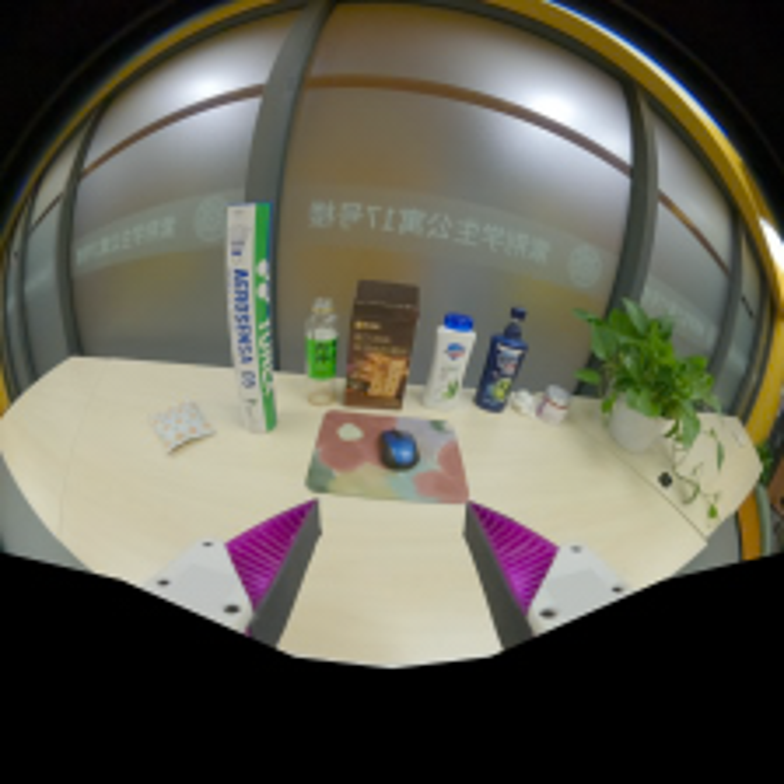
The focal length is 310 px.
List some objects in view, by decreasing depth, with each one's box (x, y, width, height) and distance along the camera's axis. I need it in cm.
small white jar: [536, 385, 34, 39]; 63.4 cm
dark blue bottle: [476, 308, 52, 105]; 59.6 cm
white bottle blue cap: [444, 312, 28, 20]; 56.1 cm
clear plastic bottle: [304, 298, 36, 108]; 53.0 cm
brown cardboard box: [343, 280, 77, 130]; 52.8 cm
colorful mouse pad: [304, 410, 165, 94]; 49.5 cm
blue computer mouse: [378, 430, 42, 39]; 48.6 cm
white tissue packet: [150, 402, 64, 50]; 47.3 cm
shuttlecock tube: [228, 203, 48, 231]; 32.9 cm

